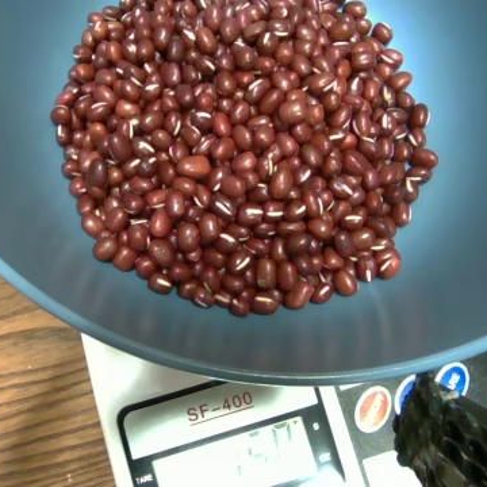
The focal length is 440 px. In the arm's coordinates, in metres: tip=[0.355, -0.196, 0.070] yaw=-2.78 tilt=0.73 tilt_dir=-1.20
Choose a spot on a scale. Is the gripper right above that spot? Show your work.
Scale: pixel (204, 432)
Spot straight below the gripper: (199, 389)
Error right in the image ≈ 0.002 m
Error up in the image ≈ -0.014 m
Image right, in the arm's axes = (cos(yaw), sin(yaw)) = (cos(-2.78), sin(-2.78)) = (-0.935, -0.354)
Image up, in the arm's axes = (-sin(yaw), cos(yaw)) = (0.354, -0.935)
Move = error right × image right + error up × image up = 0.002 × (-0.935, -0.354) + (-0.014) × (0.354, -0.935) = (-0.007, 0.012) m
Goal = tip + move = (0.355, -0.196) + (-0.007, 0.012) = (0.348, -0.184) m
Distance to move = √((-0.007)² + 0.012²) = 0.014 m
Lined up (within 0.02 m)? 0.014 < 0.02, so yes
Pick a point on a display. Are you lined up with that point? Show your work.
Display: pixel (264, 457)
Spot straight below the gripper: (199, 389)
Error right in the image ≈ 0.023 m
Error up in the image ≈ -0.022 m
Image right, in the arm's axes = (cos(yaw), sin(yaw)) = (cos(-2.78), sin(-2.78)) = (-0.935, -0.354)
Image up, in the arm's axes = (-sin(yaw), cos(yaw)) = (0.354, -0.935)
Move = error right × image right + error up × image up = 0.023 × (-0.935, -0.354) + (-0.022) × (0.354, -0.935) = (-0.029, 0.012) m
Goal = tip + move = (0.355, -0.196) + (-0.029, 0.012) = (0.326, -0.184) m
Distance to move = √((-0.029)² + 0.012²) = 0.031 m
Lined up (within 0.02 m)? 0.031 ≥ 0.02, so no
